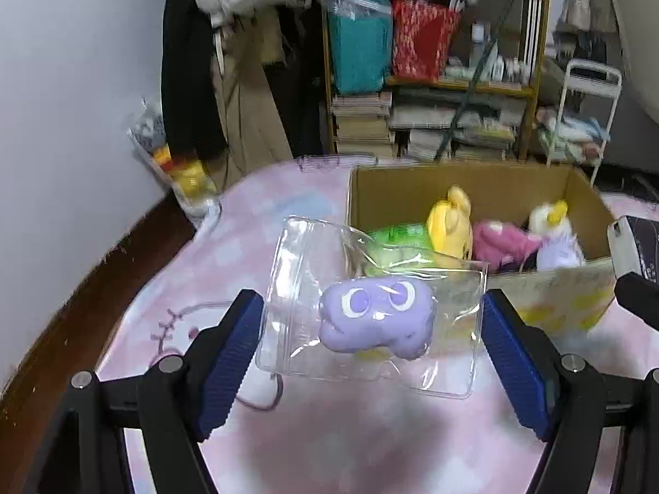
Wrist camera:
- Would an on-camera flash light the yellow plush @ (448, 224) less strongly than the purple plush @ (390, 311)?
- yes
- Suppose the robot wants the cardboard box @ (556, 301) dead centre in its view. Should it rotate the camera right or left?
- right
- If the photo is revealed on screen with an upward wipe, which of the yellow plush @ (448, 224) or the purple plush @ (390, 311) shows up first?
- the purple plush
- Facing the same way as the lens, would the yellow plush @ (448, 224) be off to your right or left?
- right
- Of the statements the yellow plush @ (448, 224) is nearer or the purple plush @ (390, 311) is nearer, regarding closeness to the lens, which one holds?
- the purple plush is nearer
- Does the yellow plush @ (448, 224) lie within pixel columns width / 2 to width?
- yes
